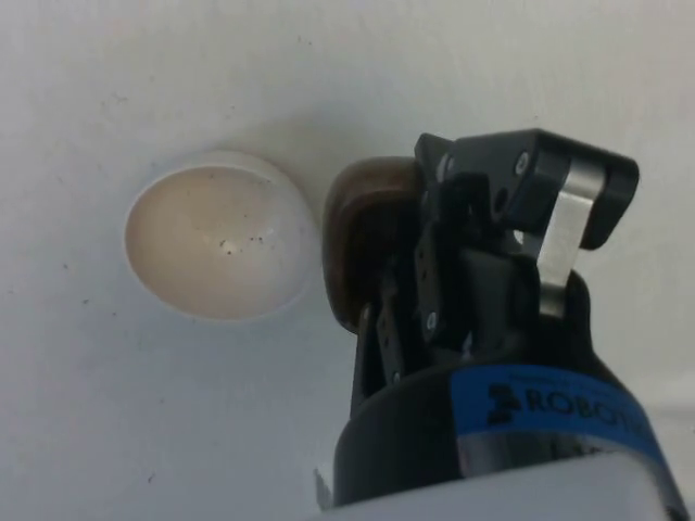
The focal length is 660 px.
Point 234,163 to point 15,165, how far, in cm? Format: JSON

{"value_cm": 15.6}

Need depth of point 234,163 from the camera. Report lengths in cm. Format: JSON

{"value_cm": 36.9}

Depth check: which is nearer the camera, point 342,147 or point 216,500? Format: JSON

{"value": "point 342,147"}

Which is the more faraway one, point 72,330 or point 15,165? Format: JSON

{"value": "point 72,330"}

What distance is there between point 302,124 and point 253,98, in cm? Format: JSON

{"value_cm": 3.4}

Work out how far point 302,124 is from the camera's viewpoint. Report lengths in cm. Format: JSON

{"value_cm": 41.3}

Guess how far point 253,98 is from the lens. Report lengths in cm. Format: JSON

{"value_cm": 40.2}

